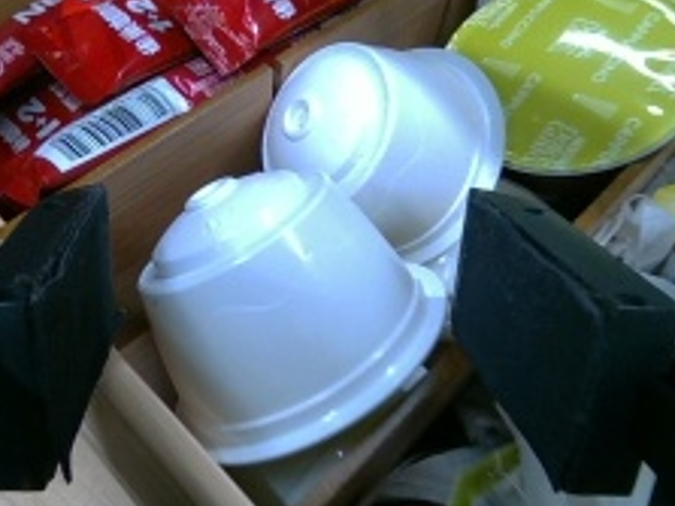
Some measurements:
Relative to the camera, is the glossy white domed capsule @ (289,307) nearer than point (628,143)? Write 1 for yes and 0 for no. 1
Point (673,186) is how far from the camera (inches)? Close to 6.6 inches.
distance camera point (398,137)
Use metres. 0.129 metres or so.
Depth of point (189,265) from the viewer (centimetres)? It's about 9.0 centimetres away.
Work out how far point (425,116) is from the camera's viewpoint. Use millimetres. It's roughly 132 millimetres from the lens.
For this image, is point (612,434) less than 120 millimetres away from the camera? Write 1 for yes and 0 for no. 1
